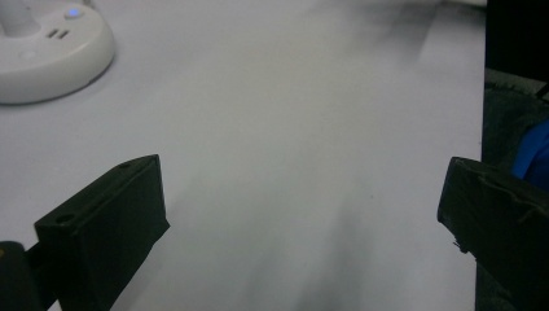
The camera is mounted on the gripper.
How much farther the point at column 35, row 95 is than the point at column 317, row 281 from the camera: 63 millimetres.
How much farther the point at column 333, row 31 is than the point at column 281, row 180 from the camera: 128 millimetres.
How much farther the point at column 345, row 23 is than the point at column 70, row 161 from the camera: 140 millimetres.
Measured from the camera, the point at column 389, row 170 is 189 millimetres away.
